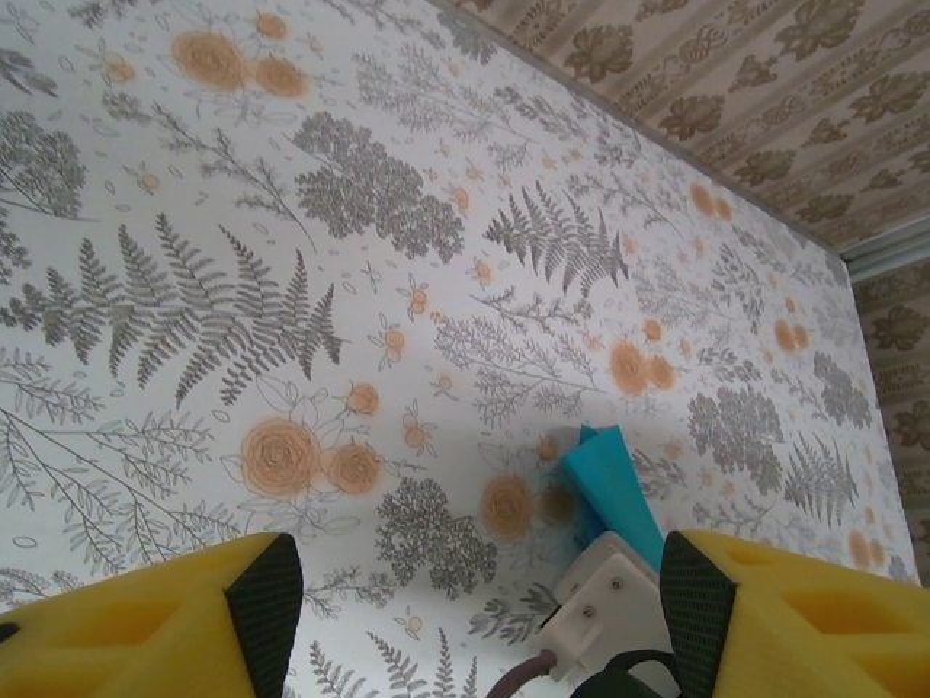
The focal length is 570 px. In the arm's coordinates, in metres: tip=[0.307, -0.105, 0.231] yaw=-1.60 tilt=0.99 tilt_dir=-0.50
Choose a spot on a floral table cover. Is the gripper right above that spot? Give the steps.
Floral table cover: pixel (334, 268)
Where the gripper would land: (212, 572)
Gap right in the image ≈ 0.043 m
Gap up in the image ≈ 0.172 m
Image right, in the arm's axes = (cos(yaw), sin(yaw)) = (cos(-1.60), sin(-1.60)) = (-0.029, -1.000)
Image up, in the arm's axes = (-sin(yaw), cos(yaw)) = (1.000, -0.029)
Move = gap right * image right + gap up * image up = 0.043 * (-0.029, -1.000) + 0.172 * (1.000, -0.029) = (0.171, -0.048) m
Target = tip + move = (0.307, -0.105) + (0.171, -0.048) = (0.478, -0.153) m
Length of the move = sqrt(0.171^2 + (-0.048)^2) = 0.178 m
Lined up (within 0.02 m)? 0.178 >= 0.02, so no
